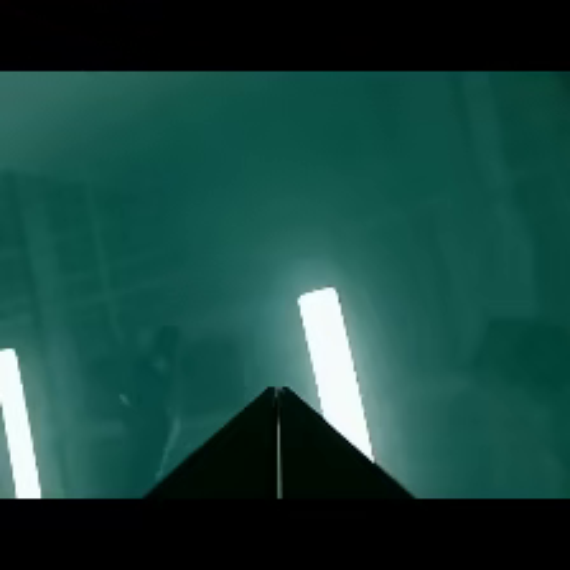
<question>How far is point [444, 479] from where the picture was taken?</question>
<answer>Approx. 31.5 cm</answer>
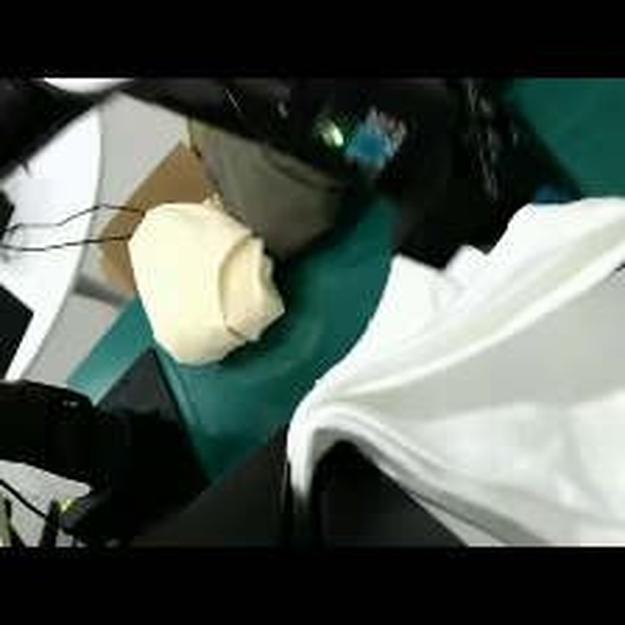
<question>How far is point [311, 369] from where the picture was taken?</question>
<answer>Approx. 58.6 cm</answer>
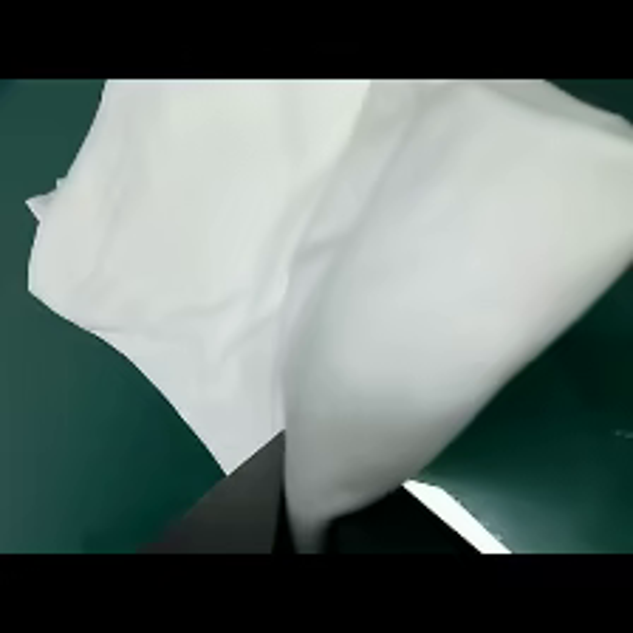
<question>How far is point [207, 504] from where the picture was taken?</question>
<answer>Approx. 12.0 cm</answer>
